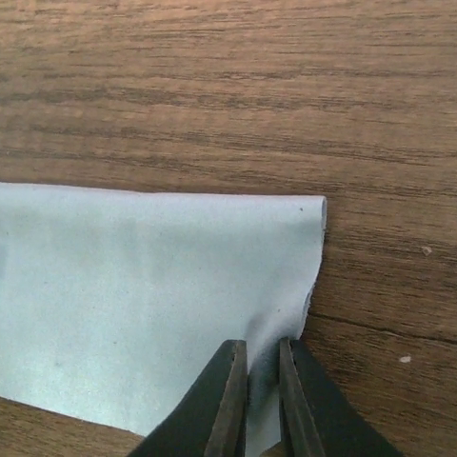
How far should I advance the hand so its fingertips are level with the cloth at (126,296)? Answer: 2.1 cm
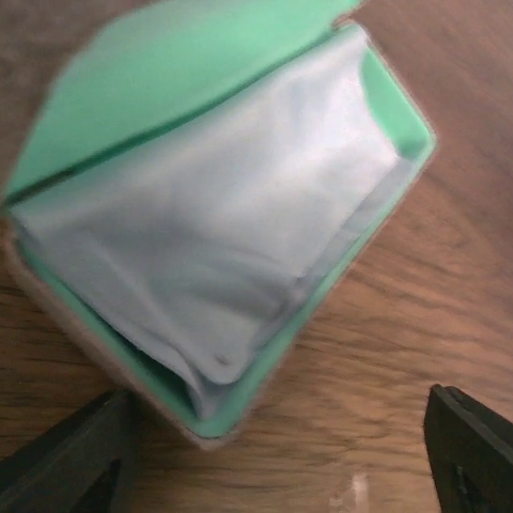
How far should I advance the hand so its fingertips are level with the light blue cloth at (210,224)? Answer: 3.5 cm
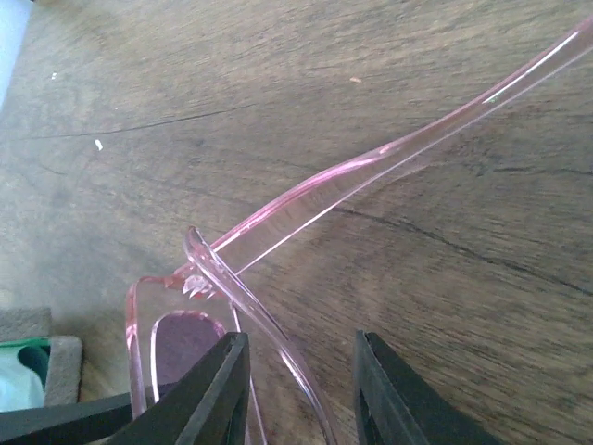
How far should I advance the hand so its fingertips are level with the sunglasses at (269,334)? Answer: 2.2 cm
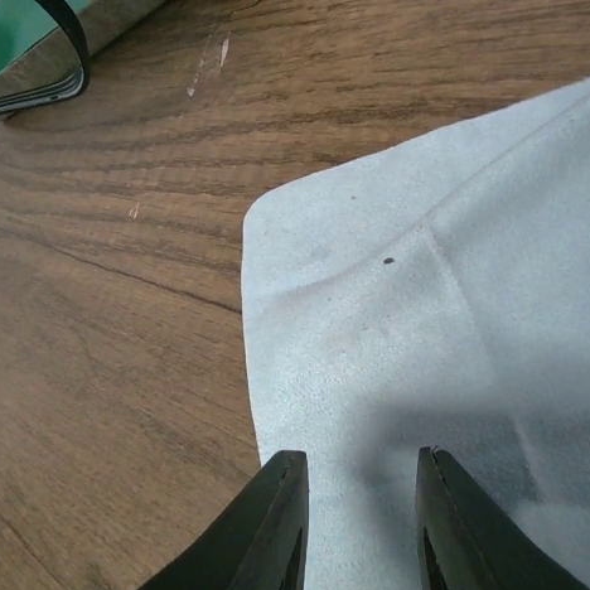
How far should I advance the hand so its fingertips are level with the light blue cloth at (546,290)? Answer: 1.7 cm
